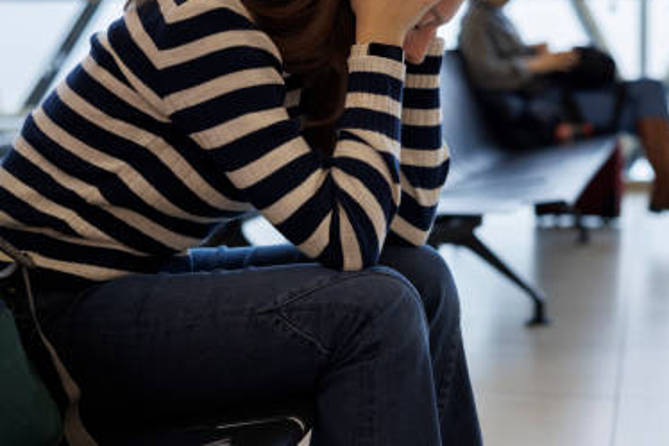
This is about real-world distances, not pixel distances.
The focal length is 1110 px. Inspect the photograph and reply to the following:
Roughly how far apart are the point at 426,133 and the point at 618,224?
3.23 m

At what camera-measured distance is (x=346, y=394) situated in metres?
1.12

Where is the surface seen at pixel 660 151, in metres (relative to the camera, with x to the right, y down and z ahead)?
(1.31, -0.29, 4.38)

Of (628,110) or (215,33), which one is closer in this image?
(215,33)

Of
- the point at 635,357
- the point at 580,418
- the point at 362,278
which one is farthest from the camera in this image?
the point at 635,357

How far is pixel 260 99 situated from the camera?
3.89 ft

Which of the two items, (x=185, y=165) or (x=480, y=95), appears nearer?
(x=185, y=165)

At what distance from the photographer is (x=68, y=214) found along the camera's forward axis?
1.24m

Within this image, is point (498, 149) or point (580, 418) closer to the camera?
point (580, 418)

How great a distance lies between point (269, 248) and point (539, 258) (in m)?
2.54

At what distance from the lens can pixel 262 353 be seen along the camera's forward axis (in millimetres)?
1145

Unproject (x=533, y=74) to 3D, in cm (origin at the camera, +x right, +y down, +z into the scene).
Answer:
(79, -59, 438)

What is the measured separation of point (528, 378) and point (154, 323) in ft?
4.89

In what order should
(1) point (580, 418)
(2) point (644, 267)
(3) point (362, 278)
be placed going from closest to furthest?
(3) point (362, 278) < (1) point (580, 418) < (2) point (644, 267)

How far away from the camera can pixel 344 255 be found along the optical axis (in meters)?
1.19

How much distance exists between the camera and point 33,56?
6.50m

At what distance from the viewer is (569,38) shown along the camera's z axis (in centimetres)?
599

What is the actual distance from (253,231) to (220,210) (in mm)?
3031

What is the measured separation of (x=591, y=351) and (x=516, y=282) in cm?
38

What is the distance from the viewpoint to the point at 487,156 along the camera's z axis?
405 cm

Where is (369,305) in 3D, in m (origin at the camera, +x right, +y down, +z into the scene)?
(0.04, 0.08, 1.13)

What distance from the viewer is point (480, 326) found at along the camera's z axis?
117 inches

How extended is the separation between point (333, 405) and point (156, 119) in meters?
0.37
